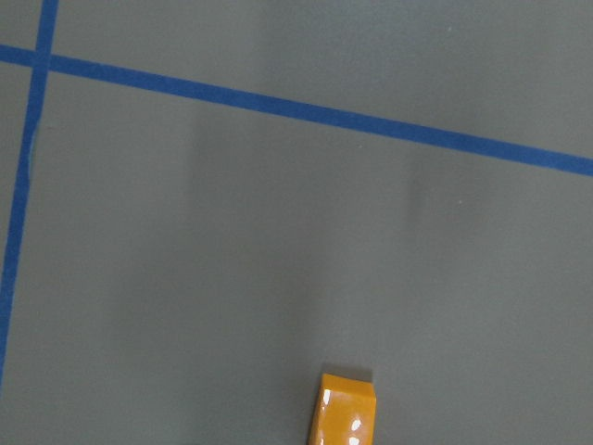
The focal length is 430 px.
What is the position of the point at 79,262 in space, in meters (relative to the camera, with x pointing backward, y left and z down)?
(-0.265, 0.135, 0.026)

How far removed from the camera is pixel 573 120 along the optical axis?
246 mm

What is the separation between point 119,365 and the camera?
10.62 inches

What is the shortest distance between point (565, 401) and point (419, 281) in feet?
0.384

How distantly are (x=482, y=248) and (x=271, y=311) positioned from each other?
0.431 ft

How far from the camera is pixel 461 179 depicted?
251mm

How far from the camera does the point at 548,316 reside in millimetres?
256

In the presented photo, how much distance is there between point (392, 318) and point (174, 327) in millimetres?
134

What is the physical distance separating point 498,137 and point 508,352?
0.423ft

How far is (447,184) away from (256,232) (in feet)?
0.384

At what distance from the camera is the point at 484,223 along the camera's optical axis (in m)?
0.253

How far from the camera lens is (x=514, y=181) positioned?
25.0cm

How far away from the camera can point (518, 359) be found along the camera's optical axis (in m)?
0.259

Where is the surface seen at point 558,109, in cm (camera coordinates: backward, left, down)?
(-24.5, -15.0, -6.4)

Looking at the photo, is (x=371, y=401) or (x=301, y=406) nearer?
(x=371, y=401)

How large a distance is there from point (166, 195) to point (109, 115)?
2.29 inches

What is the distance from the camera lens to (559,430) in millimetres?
262

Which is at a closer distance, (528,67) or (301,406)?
(528,67)

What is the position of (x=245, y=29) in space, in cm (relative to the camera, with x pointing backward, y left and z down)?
(-24.9, 3.1, -11.2)

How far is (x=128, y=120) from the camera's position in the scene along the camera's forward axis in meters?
0.256
